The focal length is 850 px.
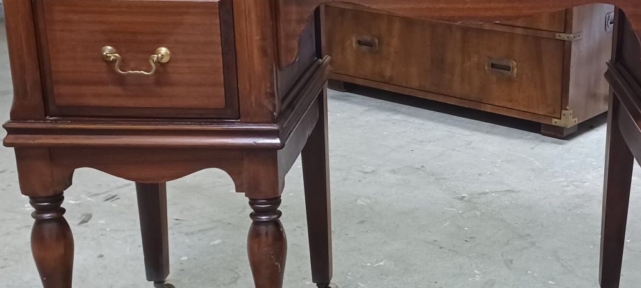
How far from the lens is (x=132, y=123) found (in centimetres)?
127

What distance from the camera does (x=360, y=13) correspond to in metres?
3.39

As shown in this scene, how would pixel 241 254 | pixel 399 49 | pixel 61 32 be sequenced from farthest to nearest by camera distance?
pixel 399 49
pixel 241 254
pixel 61 32

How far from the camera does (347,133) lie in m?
2.97

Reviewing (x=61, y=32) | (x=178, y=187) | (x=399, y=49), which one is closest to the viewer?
(x=61, y=32)

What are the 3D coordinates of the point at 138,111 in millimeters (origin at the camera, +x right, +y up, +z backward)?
(-257, 47, -1272)

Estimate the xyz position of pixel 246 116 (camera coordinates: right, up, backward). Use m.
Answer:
(-0.10, 0.04, -1.25)

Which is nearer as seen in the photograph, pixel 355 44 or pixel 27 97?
pixel 27 97

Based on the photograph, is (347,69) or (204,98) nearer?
(204,98)

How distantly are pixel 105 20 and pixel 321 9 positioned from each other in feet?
1.79

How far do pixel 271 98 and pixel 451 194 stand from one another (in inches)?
48.6

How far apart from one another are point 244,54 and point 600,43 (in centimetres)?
204

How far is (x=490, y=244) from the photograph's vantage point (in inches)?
80.1

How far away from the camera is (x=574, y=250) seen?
198cm

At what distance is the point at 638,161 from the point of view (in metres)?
1.36

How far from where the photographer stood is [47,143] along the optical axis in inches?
50.6

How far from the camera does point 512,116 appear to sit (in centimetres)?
301

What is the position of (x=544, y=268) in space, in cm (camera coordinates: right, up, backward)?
(51, -28, -190)

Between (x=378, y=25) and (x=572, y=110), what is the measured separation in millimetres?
887

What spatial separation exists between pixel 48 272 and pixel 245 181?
1.18ft

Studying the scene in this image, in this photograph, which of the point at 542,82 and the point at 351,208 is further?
the point at 542,82

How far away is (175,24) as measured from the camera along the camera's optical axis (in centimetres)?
121

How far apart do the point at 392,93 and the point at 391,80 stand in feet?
0.39
